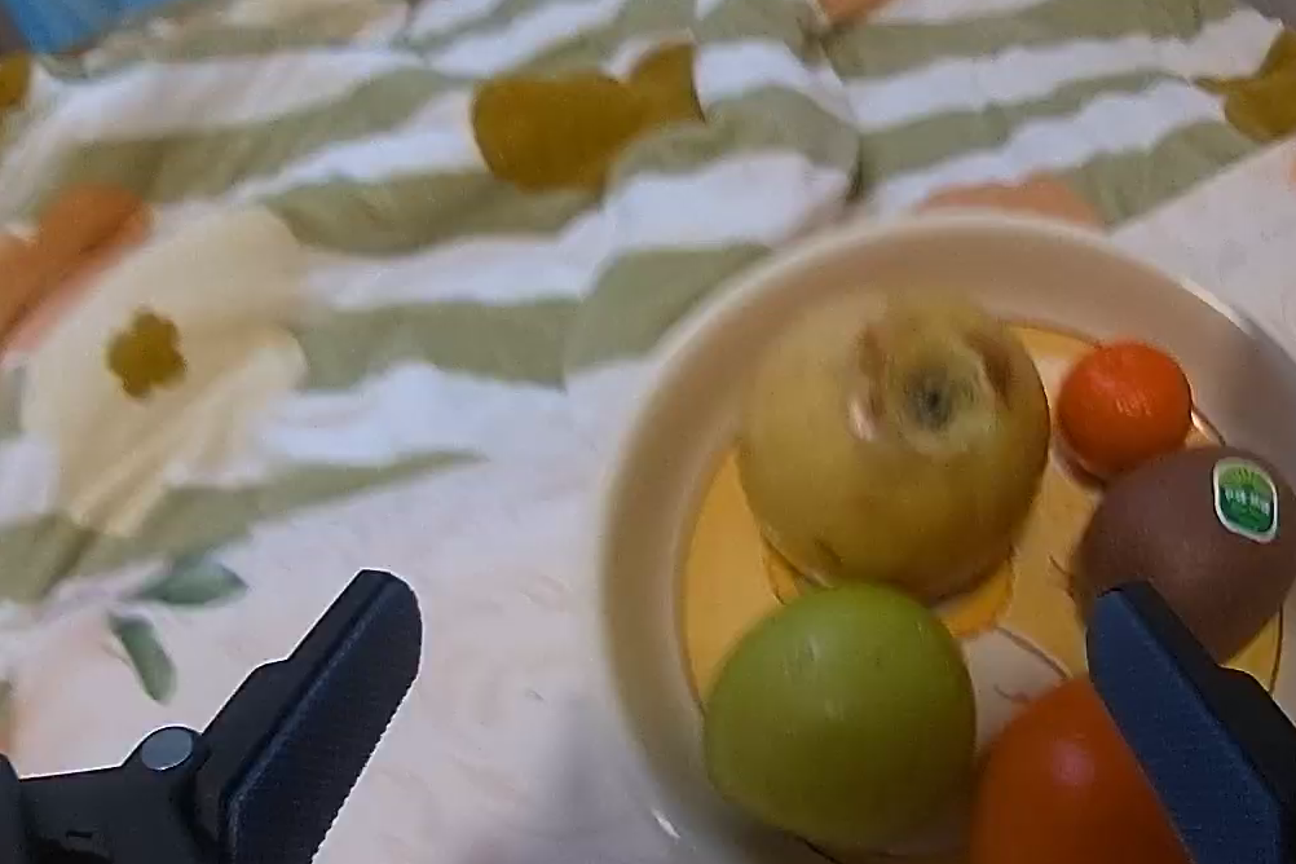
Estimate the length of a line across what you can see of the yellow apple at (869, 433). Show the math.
True size ≈ 6.7 cm
Edge pixels: (740, 405), (1044, 472)
Size in the image = √((1044 − 740)² + (472 − 405)²) = 311 px
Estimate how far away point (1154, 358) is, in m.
0.19
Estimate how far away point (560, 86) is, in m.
0.55
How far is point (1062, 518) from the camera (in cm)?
19.9
